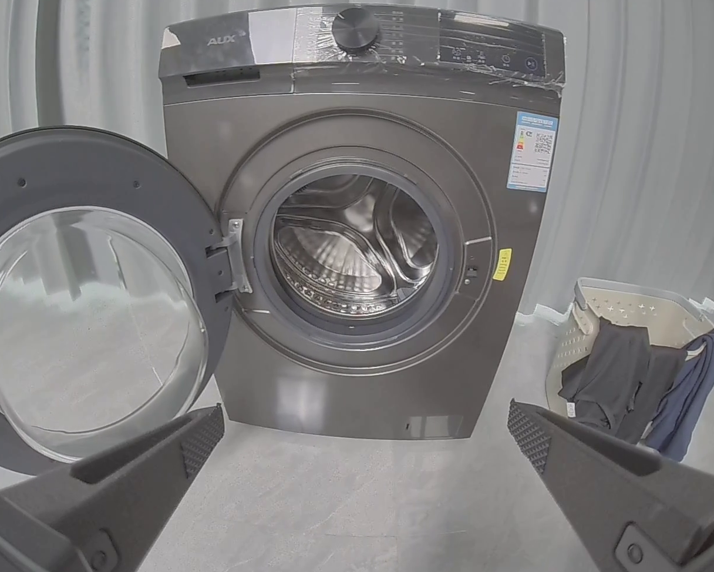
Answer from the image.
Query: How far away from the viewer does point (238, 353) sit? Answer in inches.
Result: 23.2 in
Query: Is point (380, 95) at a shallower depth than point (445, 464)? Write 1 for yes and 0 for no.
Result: 1
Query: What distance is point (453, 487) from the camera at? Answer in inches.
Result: 23.6 in
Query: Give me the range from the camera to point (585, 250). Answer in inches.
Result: 39.7 in
